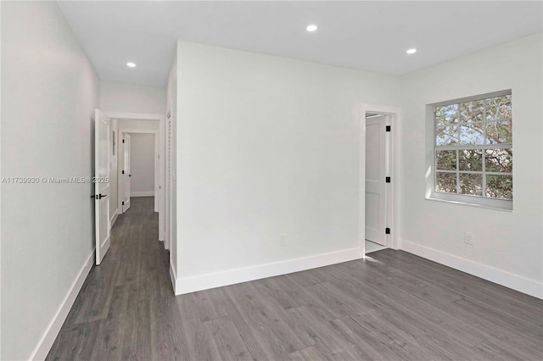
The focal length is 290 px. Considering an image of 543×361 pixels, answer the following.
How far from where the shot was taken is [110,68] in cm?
371

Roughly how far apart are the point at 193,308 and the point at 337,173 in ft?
7.58

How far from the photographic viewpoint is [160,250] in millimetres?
4355

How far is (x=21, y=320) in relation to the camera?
1.61 metres

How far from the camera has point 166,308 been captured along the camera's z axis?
8.49 feet

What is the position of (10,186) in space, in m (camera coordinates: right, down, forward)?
(-1.37, 0.03, 1.52)

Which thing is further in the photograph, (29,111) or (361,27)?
(361,27)

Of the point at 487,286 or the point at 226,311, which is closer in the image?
the point at 226,311

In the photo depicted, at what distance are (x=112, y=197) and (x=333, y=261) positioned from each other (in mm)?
4722

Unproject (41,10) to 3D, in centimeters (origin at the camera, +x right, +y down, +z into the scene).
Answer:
(-155, -115, 194)

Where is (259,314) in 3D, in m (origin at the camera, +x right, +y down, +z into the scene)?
(-0.11, 1.16, 2.49)

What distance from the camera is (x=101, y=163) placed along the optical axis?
376 centimetres

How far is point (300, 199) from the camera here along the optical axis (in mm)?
3520

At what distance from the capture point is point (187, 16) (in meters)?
2.41

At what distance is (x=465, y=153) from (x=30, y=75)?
14.2 ft

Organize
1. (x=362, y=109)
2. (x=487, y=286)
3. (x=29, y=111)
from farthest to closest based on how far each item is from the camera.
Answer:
(x=362, y=109), (x=487, y=286), (x=29, y=111)

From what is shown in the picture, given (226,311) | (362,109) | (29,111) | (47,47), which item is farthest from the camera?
(362,109)

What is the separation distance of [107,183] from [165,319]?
2563 millimetres

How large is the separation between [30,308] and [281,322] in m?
1.71

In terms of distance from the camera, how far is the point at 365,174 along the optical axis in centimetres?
429

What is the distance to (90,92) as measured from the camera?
11.6ft

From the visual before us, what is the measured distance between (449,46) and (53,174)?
3.94 metres

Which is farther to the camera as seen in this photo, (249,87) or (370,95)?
(370,95)
